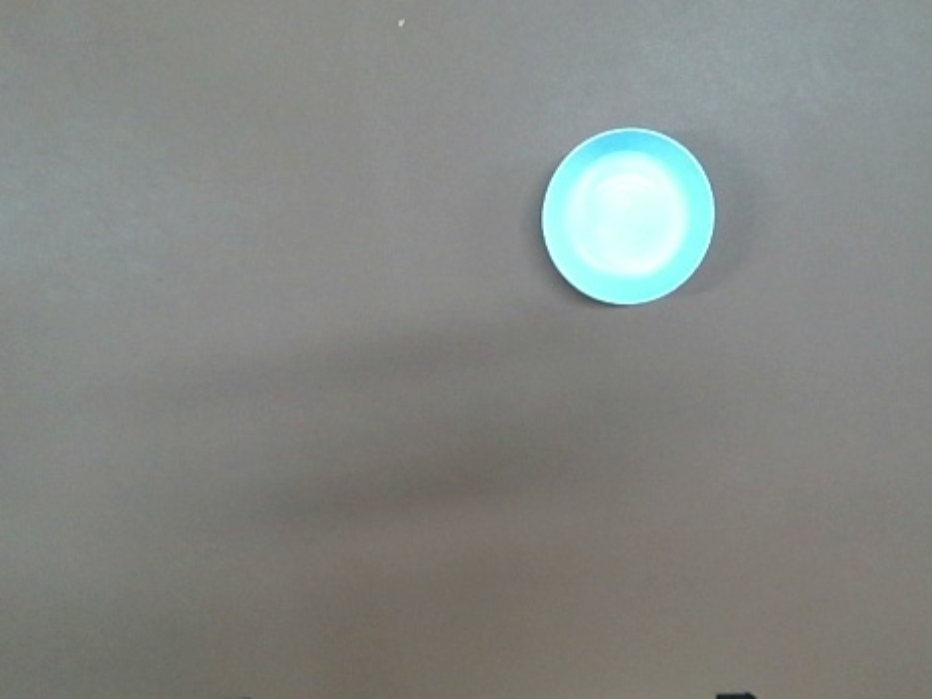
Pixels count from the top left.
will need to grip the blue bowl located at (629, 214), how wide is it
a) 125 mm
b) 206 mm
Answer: a)
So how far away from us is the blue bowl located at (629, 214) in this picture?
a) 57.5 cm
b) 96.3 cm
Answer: a)
